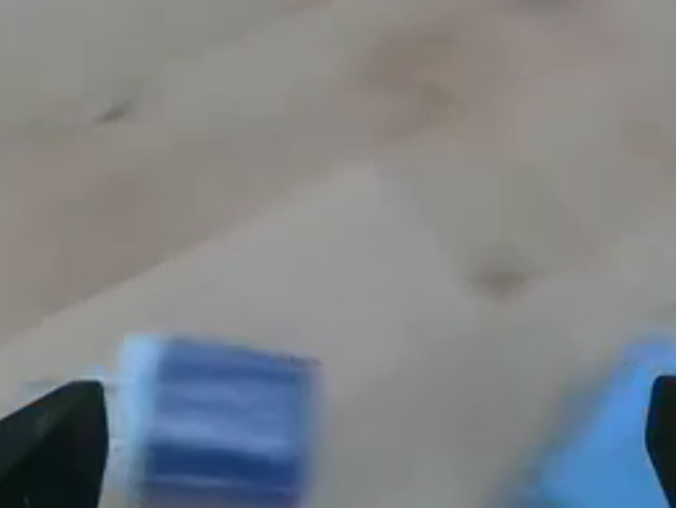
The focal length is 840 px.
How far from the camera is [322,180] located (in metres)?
0.20

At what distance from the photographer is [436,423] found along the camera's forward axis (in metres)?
0.18

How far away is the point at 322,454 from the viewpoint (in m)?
0.17

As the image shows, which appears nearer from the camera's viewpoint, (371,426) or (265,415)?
(265,415)

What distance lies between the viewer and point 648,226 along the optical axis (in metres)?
0.21

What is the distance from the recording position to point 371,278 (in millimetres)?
190

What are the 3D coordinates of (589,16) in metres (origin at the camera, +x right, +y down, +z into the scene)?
(0.071, -0.067, 0.241)

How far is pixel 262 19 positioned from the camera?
0.718 ft

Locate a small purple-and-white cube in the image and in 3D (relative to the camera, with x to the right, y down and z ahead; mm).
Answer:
(216, 428), at (-20, 29, 138)

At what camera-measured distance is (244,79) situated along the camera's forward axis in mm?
209

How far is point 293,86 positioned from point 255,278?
5.4cm

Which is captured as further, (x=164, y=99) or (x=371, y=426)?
(x=164, y=99)

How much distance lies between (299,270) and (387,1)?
0.09m

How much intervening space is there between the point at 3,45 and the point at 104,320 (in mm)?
77

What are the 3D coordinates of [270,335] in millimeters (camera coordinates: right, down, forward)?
(-15, 18, 180)

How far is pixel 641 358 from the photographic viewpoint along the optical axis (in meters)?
0.17

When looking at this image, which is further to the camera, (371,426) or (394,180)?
(394,180)

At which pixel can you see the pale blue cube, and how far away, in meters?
(620, 498), 0.149 meters

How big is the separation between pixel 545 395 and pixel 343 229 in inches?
2.28
